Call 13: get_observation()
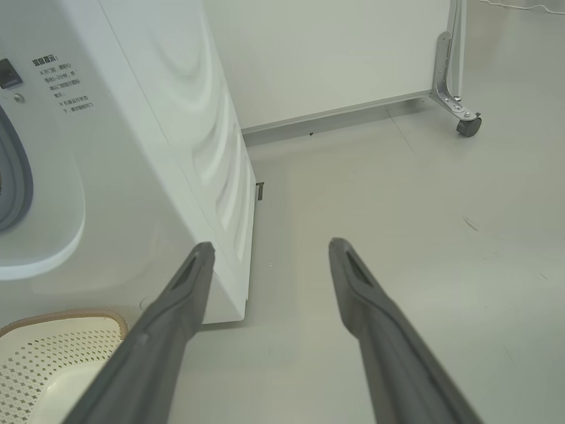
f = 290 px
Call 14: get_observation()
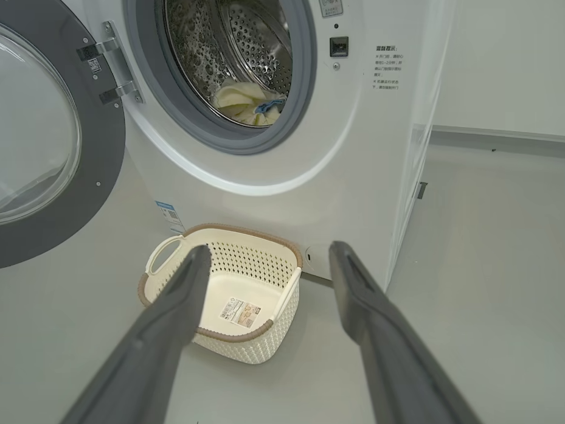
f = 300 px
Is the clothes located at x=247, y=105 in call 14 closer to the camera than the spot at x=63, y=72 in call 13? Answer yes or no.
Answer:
no
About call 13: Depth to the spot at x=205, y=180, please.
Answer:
16.4 inches
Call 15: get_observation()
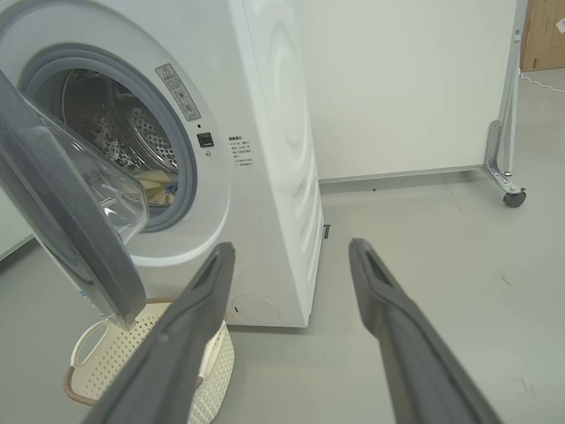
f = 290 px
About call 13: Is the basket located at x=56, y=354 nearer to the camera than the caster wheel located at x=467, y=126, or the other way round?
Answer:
the basket
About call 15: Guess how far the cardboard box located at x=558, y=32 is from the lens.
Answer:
72.7 inches
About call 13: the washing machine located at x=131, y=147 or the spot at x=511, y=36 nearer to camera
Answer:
the washing machine located at x=131, y=147
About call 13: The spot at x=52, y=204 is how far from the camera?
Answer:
13.3 inches
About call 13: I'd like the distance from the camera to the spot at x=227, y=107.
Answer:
23.5 inches
